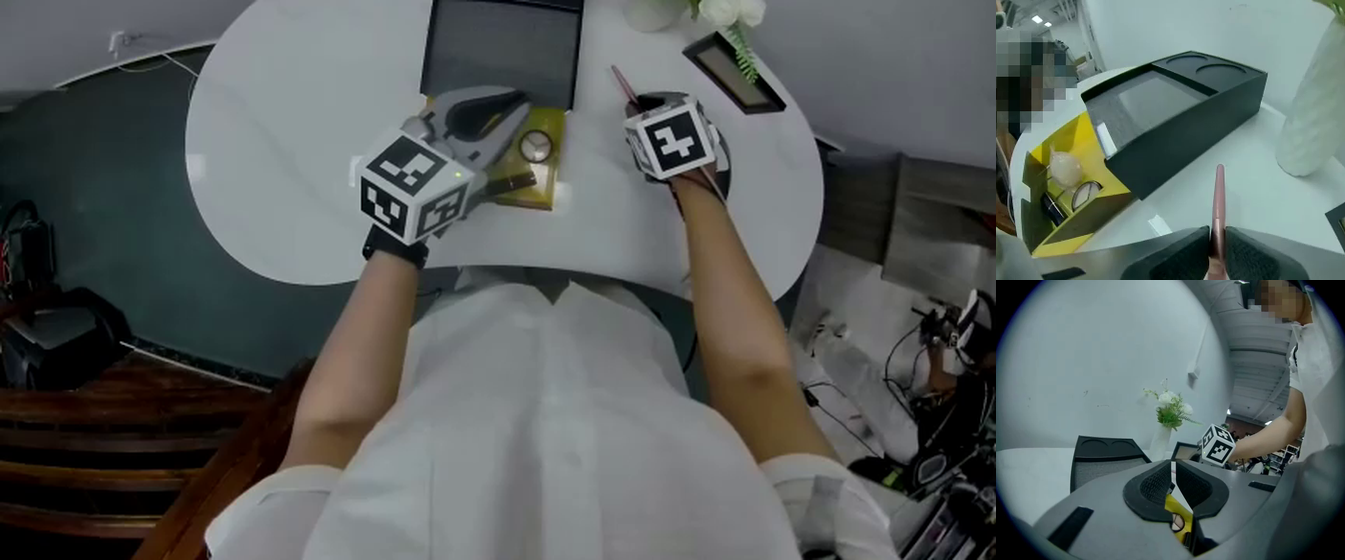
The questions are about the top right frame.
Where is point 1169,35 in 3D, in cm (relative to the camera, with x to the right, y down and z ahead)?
(-2.5, -37.5, 48.6)

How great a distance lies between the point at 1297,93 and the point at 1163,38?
1.848 ft

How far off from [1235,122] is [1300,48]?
175 millimetres

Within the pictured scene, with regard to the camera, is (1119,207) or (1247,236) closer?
(1247,236)

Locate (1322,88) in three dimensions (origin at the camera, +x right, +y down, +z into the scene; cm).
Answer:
(12.3, -5.1, 7.7)

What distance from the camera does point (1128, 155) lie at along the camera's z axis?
0.134m

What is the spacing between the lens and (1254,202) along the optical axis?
0.447ft

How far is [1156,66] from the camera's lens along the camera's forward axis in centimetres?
28.0

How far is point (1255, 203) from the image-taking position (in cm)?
13.5

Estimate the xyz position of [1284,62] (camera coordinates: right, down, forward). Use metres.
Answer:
(0.192, -0.153, 0.195)

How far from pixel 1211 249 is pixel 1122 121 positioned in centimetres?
17.2

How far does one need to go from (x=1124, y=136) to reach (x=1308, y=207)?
23.5 cm

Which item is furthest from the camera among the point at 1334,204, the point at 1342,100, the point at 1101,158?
the point at 1101,158

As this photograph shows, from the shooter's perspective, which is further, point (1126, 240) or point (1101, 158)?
point (1101, 158)

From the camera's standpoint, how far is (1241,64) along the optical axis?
22.3cm

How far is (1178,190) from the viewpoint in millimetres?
174

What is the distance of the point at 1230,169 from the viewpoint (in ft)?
0.577

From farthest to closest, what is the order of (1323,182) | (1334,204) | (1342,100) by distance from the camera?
(1323,182), (1334,204), (1342,100)

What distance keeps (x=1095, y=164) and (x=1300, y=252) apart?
26.7 centimetres

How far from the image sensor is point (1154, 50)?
2.109 feet

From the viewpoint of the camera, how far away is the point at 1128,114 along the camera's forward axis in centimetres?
19.8

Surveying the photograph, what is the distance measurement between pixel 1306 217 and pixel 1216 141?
0.164 metres
